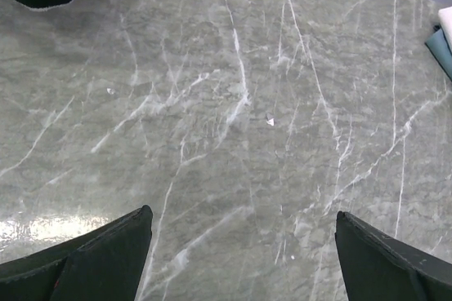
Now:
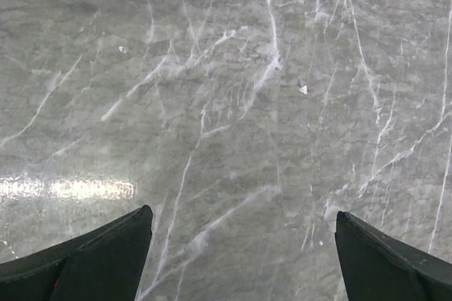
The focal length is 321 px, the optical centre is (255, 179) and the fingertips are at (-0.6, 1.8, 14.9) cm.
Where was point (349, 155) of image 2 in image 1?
[313, 177]
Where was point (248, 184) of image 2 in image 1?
[224, 206]
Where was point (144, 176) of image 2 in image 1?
[130, 201]
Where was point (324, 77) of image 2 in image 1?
[288, 110]
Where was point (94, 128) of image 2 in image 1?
[84, 159]
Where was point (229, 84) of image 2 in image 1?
[204, 118]
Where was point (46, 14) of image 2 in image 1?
[43, 62]
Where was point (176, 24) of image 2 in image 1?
[157, 69]
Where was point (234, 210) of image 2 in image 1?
[213, 229]
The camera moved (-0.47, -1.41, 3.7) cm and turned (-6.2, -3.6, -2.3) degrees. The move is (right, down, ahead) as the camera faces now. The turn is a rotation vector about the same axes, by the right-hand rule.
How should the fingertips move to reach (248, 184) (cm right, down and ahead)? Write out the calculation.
Match in image 1: (224, 206)
Lens distortion: small
Corrected for the turn = (224, 206) rotated by (6.2, 3.6, 2.3) degrees = (244, 170)
Disparity in y = 170 - 184 = -14 px
Pixels from centre = 170 - 179 = -9 px
Depth = (focal length * move down - pixels from centre * move ahead) / disparity = (321 * (-1.41) - (-9) * 3.7) / (-14) = (-452.61 - (-33.3)) / (-14) = -419.31 / (-14) = 30.0 cm
Right of the camera = (x - centre x) * depth / focal length = (248 - 255) * 30.0 / 321 = -0.7 cm
Down from the camera = (y - centre y) * depth / focal length = (184 - 179) * 30.0 / 321 = 0.5 cm
From the fingertips = (right, down, depth) - fingertips = (-0.7, 0.5, 30.0) - (-0.6, 1.8, 14.9) = (-0.1, -1.3, 15.1) cm
Between the fingers? no
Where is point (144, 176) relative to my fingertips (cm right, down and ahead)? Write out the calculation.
Match in image 1: (130, 201)
Lens distortion: small
Corrected for the turn = (130, 201) rotated by (6.2, 3.6, 2.3) degrees = (153, 162)
Disparity in y = 162 - 176 = -14 px
Pixels from centre = 162 - 179 = -17 px
Depth = (focal length * move down - pixels from centre * move ahead) / disparity = (321 * (-1.41) - (-17) * 3.7) / (-14) = (-452.61 - (-62.9)) / (-14) = -389.71 / (-14) = 27.8 cm
Right of the camera = (x - centre x) * depth / focal length = (144 - 255) * 27.8 / 321 = -9.6 cm
Down from the camera = (y - centre y) * depth / focal length = (176 - 179) * 27.8 / 321 = -0.3 cm
From the fingertips = (right, down, depth) - fingertips = (-9.6, -0.3, 27.8) - (-0.6, 1.8, 14.9) = (-9.0, -2.1, 12.9) cm
Between the fingers? no
